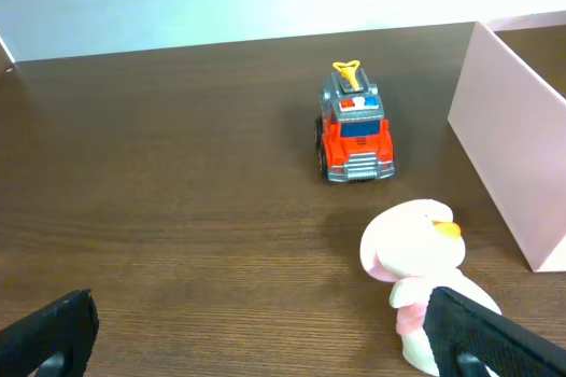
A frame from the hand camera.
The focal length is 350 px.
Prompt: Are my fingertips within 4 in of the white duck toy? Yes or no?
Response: No

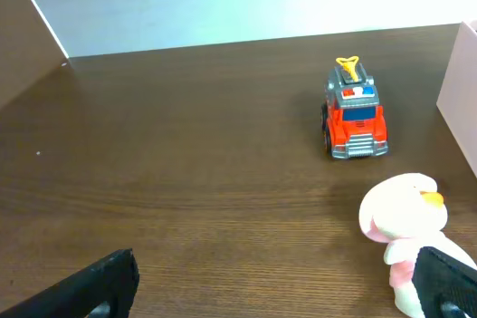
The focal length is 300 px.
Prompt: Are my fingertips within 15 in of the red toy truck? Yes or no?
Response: Yes

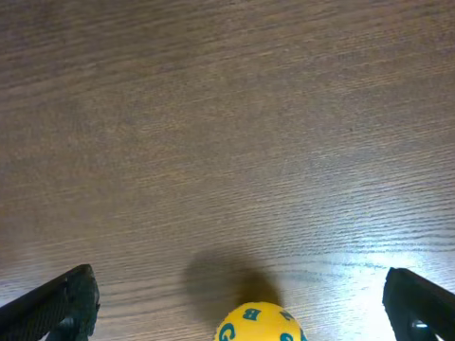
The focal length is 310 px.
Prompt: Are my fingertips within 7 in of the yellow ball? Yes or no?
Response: Yes

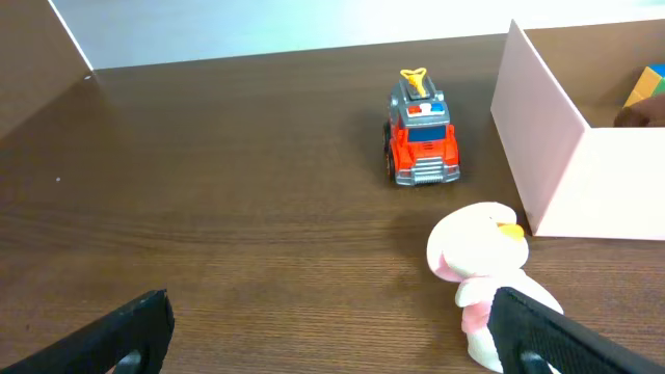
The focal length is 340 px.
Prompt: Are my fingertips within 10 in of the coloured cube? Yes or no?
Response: No

